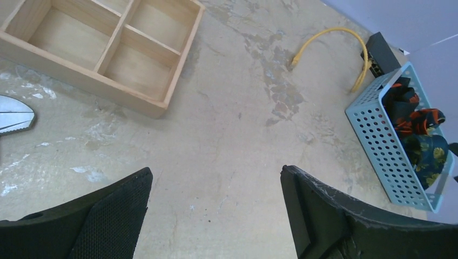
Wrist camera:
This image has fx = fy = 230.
L/R of the blue basket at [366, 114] w.r.t. gripper: right
end effector to the blue basket axial (cm): 27.0
the wooden tray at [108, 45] left/right of gripper: left
fingers to the wooden tray forward along the gripper's axis (cm): 14.7
